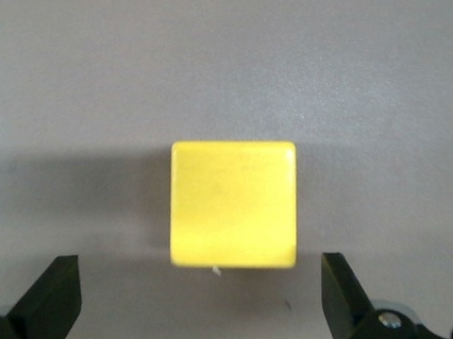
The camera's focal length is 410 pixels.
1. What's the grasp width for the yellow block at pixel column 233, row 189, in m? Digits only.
0.050
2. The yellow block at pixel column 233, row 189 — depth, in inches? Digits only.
6.5
